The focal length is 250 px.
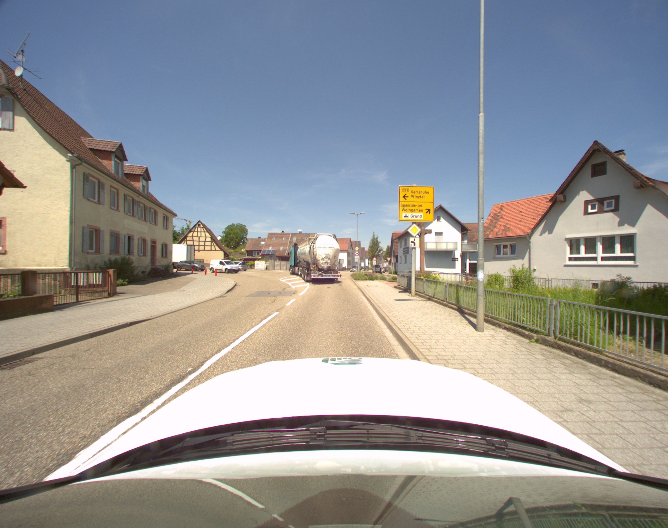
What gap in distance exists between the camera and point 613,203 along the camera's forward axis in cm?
1449

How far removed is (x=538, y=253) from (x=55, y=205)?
29666 mm

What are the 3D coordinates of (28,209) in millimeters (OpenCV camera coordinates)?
(-16071, -2710, 12965)

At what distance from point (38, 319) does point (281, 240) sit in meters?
50.9

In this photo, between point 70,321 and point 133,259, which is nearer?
point 70,321

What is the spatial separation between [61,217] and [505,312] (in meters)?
20.4

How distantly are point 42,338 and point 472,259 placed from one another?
3987 centimetres

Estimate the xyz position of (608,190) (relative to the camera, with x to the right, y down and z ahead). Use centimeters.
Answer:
(1588, -415, 1470)

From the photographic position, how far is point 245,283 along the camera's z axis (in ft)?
67.0

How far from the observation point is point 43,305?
7.34 meters

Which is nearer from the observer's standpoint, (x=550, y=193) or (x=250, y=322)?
(x=250, y=322)

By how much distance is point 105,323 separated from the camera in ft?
20.3

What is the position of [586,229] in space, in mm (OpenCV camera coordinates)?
(15353, -2037, 15456)

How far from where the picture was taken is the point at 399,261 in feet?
141

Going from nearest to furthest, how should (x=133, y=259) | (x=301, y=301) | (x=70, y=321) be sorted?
(x=70, y=321), (x=301, y=301), (x=133, y=259)

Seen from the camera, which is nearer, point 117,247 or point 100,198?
point 100,198

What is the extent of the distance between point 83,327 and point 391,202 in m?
10.4

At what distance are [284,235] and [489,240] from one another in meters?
44.8

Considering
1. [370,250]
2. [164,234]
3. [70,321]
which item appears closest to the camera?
[70,321]

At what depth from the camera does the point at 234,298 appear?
11.9 metres

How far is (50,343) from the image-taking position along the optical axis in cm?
464

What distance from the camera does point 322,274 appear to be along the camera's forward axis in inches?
728

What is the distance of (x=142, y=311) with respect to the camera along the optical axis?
26.7 feet
